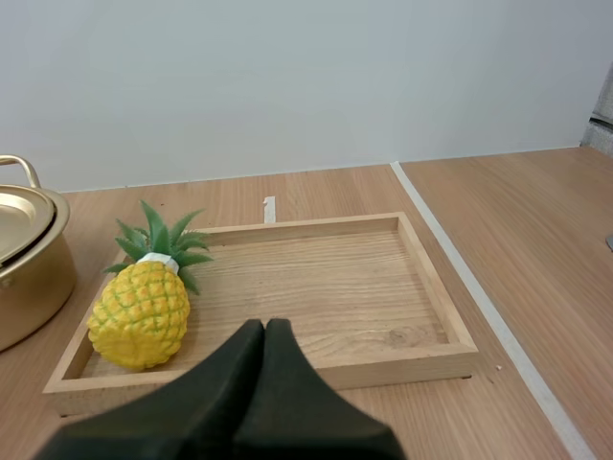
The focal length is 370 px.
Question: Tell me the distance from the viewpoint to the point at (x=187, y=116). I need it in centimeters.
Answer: The depth is 43.2 cm.

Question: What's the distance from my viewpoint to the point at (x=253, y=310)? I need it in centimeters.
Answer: Roughly 28.2 cm.

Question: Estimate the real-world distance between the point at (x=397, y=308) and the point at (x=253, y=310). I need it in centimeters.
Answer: My estimate is 10.8 cm.

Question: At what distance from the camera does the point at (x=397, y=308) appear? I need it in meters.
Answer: About 0.275 m from the camera.

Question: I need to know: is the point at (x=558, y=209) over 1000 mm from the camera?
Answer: no

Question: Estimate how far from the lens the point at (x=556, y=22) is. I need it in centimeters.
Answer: Somewhere near 41.0 cm.

